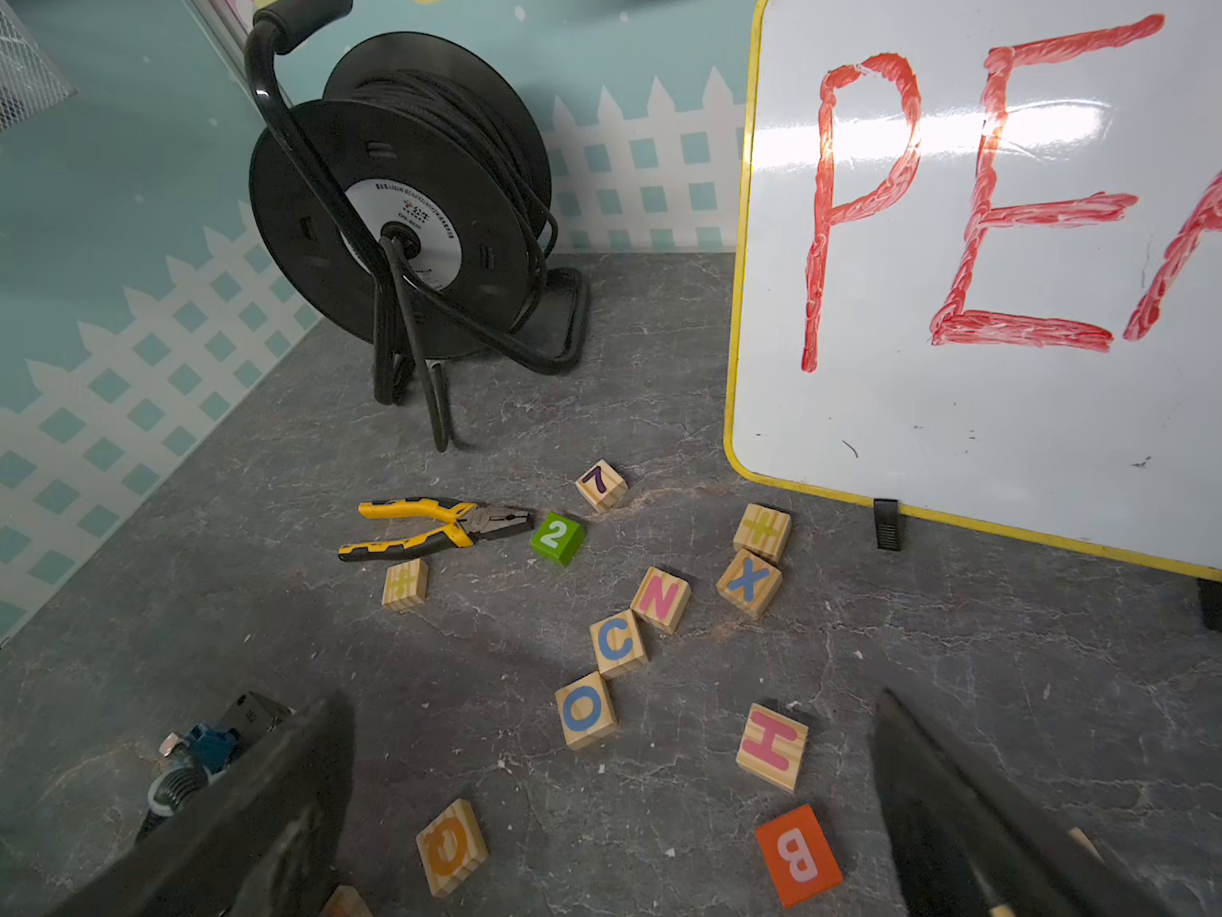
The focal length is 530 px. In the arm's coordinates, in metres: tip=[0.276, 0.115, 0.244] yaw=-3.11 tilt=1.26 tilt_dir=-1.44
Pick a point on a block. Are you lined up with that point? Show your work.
Block: at (801, 863)
Where the gripper would land if it went straight down: (752, 901)
Error right in the picture ≈ 0.026 m
Error up in the picture ≈ 0.011 m
Picture right, in the arm's axes = (cos(yaw), sin(yaw)) = (cos(-3.11), sin(-3.11)) = (-1.000, -0.032)
Picture up, in the arm's axes = (-sin(yaw), cos(yaw)) = (0.032, -1.000)
Move = error right × picture right + error up × picture up = 0.026 × (-1.000, -0.032) + 0.011 × (0.032, -1.000) = (-0.026, -0.012) m
New position = tip + move = (0.276, 0.115) + (-0.026, -0.012) = (0.250, 0.103) m
Length of the move = √((-0.026)² + (-0.012)²) = 0.029 m
Lined up (within 0.02 m)? 0.029 ≥ 0.02, so no
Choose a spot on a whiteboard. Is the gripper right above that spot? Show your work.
Whiteboard: at (1188, 446)
Where the gripper would land if it went straight down: (752, 901)
Error right in the picture ≈ 0.244 m
Error up in the picture ≈ 0.148 m
Picture right, in the arm's axes = (cos(yaw), sin(yaw)) = (cos(-3.11), sin(-3.11)) = (-1.000, -0.032)
Picture up, in the arm's axes = (-sin(yaw), cos(yaw)) = (0.032, -1.000)
Move = error right × picture right + error up × picture up = 0.244 × (-1.000, -0.032) + 0.148 × (0.032, -1.000) = (-0.239, -0.156) m
New position = tip + move = (0.276, 0.115) + (-0.239, -0.156) = (0.037, -0.041) m
Length of the move = √((-0.239)² + (-0.156)²) = 0.285 m
Lined up (within 0.02 m)? 0.285 ≥ 0.02, so no
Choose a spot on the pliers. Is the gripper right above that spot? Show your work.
Pliers: at (474, 522)
Where the gripper would land if it went straight down: (752, 901)
Error right in the picture ≈ -0.183 m
Error up in the picture ≈ 0.225 m
Picture right, in the arm's axes = (cos(yaw), sin(yaw)) = (cos(-3.11), sin(-3.11)) = (-1.000, -0.032)
Picture up, in the arm's axes = (-sin(yaw), cos(yaw)) = (0.032, -1.000)
Move = error right × picture right + error up × picture up = -0.183 × (-1.000, -0.032) + 0.225 × (0.032, -1.000) = (0.190, -0.219) m
New position = tip + move = (0.276, 0.115) + (0.190, -0.219) = (0.466, -0.104) m
Length of the move = √(0.190² + (-0.219)²) = 0.290 m
Lined up (within 0.02 m)? 0.290 ≥ 0.02, so no
